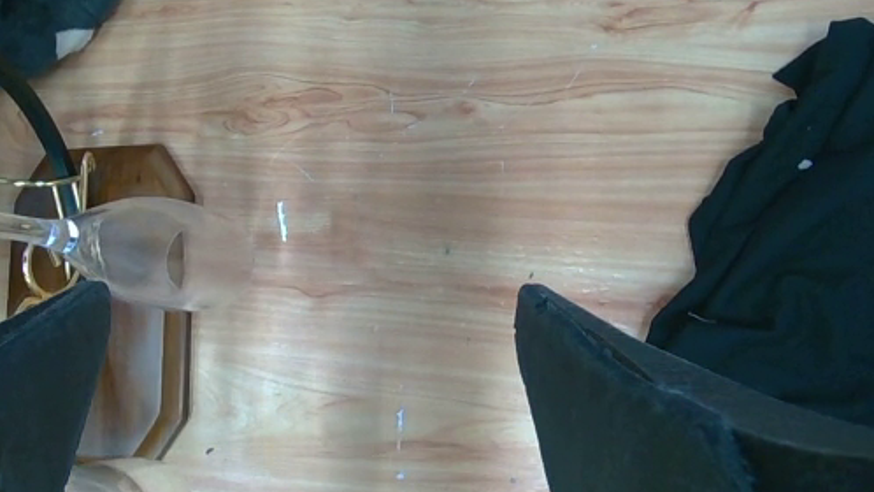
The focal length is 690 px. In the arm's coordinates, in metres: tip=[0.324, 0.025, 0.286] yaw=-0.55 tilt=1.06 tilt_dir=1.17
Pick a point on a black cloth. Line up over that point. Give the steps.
Black cloth: pixel (790, 308)
Where the gripper would land: (440, 322)
Error right in the picture ≈ 0.176 m
Error up in the picture ≈ 0.006 m
Picture right, in the arm's axes = (cos(yaw), sin(yaw)) = (cos(-0.55), sin(-0.55)) = (0.853, -0.523)
Picture up, in the arm's axes = (-sin(yaw), cos(yaw)) = (0.523, 0.853)
Move = error right * picture right + error up * picture up = 0.176 * (0.853, -0.523) + 0.006 * (0.523, 0.853) = (0.153, -0.087) m
Target = tip + move = (0.324, 0.025) + (0.153, -0.087) = (0.477, -0.062) m
Length of the move = sqrt(0.153^2 + (-0.087)^2) = 0.176 m
Already lined up (within 0.02 m)? 0.176 >= 0.02, so no
